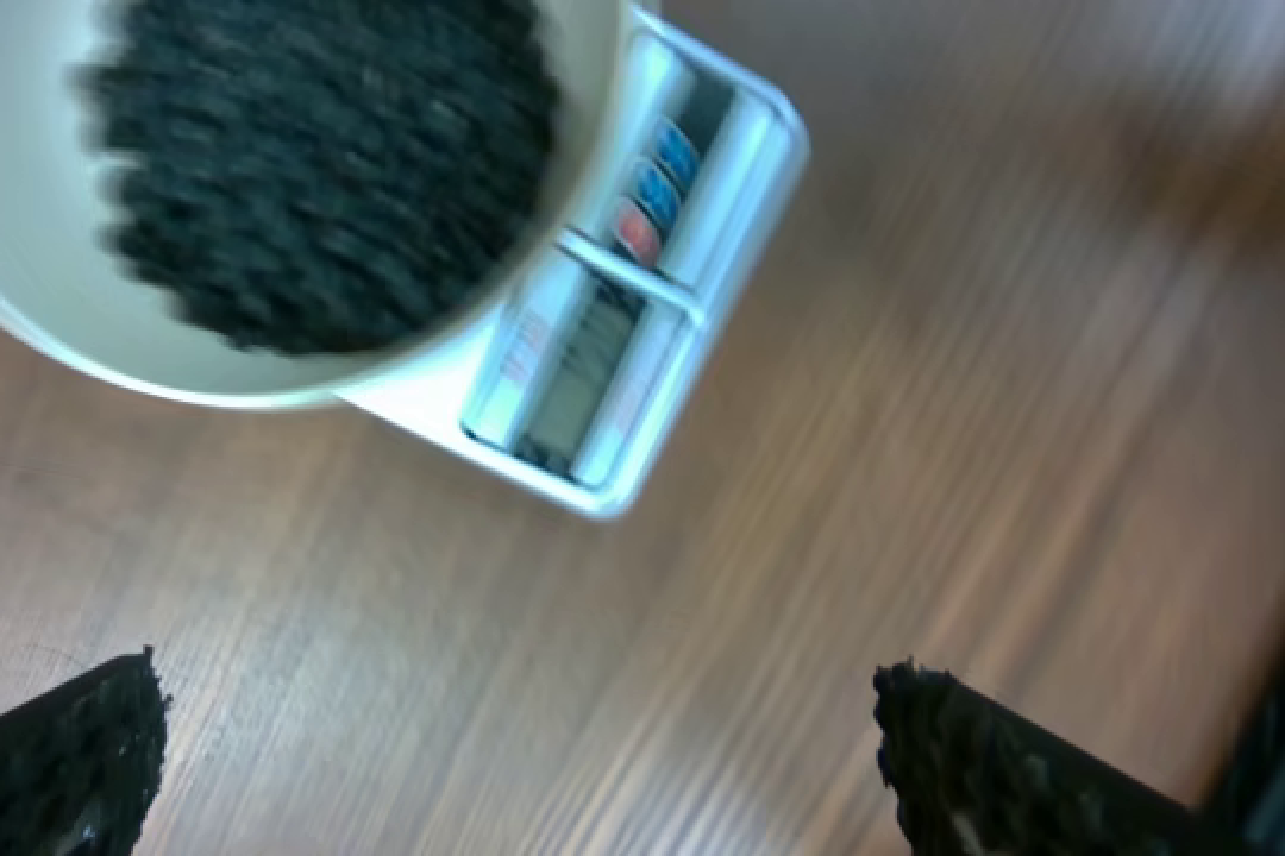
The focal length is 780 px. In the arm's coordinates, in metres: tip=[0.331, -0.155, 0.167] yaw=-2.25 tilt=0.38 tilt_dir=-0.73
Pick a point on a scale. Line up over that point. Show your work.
Scale: pixel (546, 395)
Spot straight below the gripper: (527, 488)
Gap right in the image ≈ 0.006 m
Gap up in the image ≈ 0.033 m
Image right, in the arm's axes = (cos(yaw), sin(yaw)) = (cos(-2.25), sin(-2.25)) = (-0.628, -0.778)
Image up, in the arm's axes = (-sin(yaw), cos(yaw)) = (0.778, -0.628)
Move = gap right × image right + gap up × image up = 0.006 × (-0.628, -0.778) + 0.033 × (0.778, -0.628) = (0.022, -0.025) m
New position = tip + move = (0.331, -0.155) + (0.022, -0.025) = (0.353, -0.180) m
Length of the move = √(0.022² + (-0.025)²) = 0.033 m
Lined up already (within 0.02 m)? 0.033 ≥ 0.02, so no
